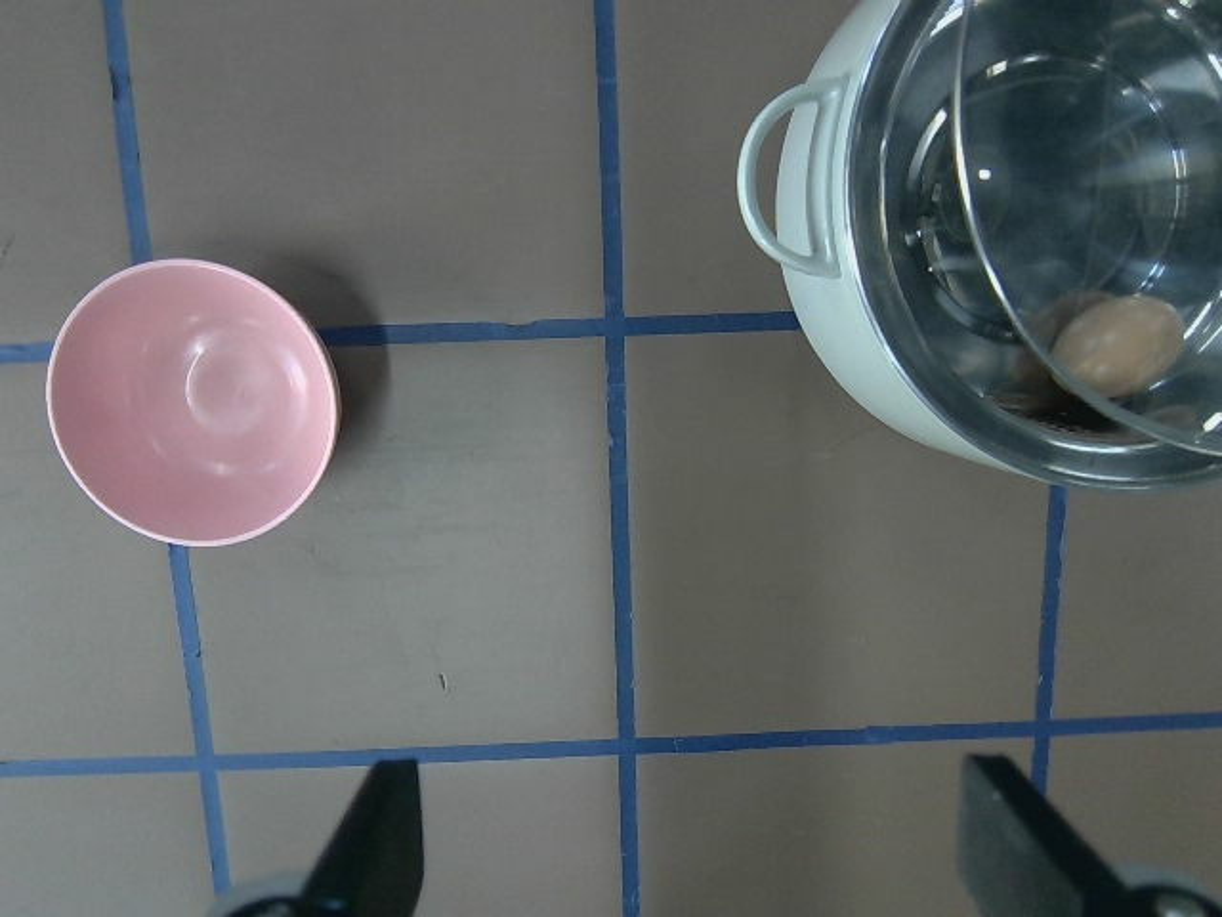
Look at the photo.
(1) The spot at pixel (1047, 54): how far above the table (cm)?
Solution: 4.3
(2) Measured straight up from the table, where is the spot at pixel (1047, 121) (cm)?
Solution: 3.6
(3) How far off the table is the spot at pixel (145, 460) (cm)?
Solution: 2.7
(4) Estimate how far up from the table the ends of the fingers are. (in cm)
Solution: 32.1
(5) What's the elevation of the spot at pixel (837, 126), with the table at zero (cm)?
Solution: 12.5
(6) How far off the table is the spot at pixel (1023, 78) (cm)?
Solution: 4.0
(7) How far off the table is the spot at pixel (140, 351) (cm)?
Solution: 2.3
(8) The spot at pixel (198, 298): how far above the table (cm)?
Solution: 3.1
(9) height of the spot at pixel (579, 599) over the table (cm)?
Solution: 0.0
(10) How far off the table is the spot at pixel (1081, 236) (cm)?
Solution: 3.6
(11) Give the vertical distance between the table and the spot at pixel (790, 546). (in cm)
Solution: 0.0
